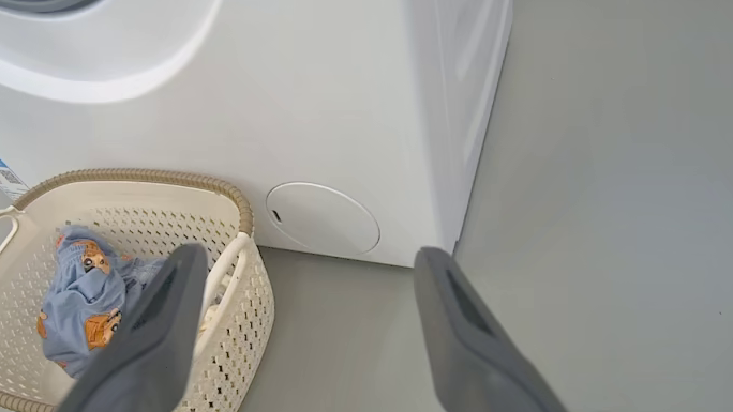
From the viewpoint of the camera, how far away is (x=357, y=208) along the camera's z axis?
1.391ft

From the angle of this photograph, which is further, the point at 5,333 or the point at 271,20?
the point at 5,333

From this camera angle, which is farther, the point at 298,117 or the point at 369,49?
the point at 298,117

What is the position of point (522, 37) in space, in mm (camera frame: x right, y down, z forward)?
(199, -217, 695)

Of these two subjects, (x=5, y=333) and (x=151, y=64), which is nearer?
(x=151, y=64)

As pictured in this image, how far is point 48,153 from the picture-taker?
1.663ft

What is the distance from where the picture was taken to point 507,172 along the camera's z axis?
1.804 ft

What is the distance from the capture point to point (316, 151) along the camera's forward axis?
386 millimetres

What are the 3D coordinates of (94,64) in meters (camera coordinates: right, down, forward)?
(-0.225, -0.118, 0.406)

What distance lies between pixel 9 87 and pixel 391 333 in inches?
15.96

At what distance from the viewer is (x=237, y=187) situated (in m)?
0.455

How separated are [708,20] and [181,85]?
1.982 feet

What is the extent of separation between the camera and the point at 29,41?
40.4 cm

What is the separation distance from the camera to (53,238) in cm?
50.7

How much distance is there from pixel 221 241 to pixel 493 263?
24.5 centimetres

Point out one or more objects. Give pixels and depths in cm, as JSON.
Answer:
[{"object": "washing machine", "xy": [303, 59], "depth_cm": 32.2}]

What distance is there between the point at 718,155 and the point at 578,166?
4.53 inches

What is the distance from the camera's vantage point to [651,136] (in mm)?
542
